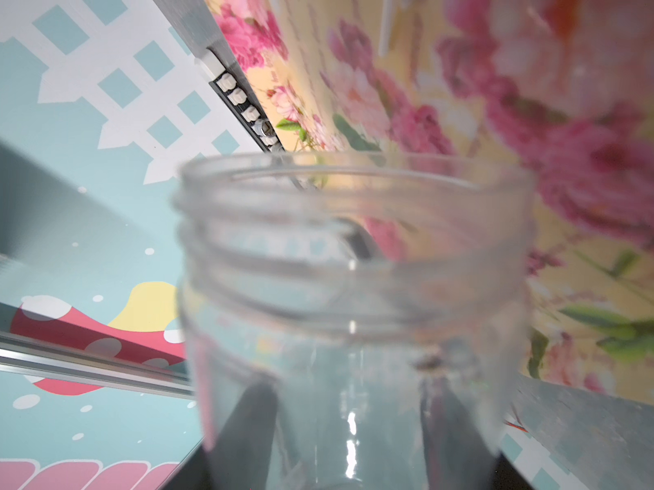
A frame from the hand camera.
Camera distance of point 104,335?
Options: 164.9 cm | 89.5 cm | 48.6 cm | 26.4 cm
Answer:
48.6 cm
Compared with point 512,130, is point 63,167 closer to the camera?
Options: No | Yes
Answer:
No
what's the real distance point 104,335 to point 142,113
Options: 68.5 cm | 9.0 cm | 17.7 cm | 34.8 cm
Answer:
34.8 cm
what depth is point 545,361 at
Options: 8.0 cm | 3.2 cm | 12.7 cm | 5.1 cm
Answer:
12.7 cm
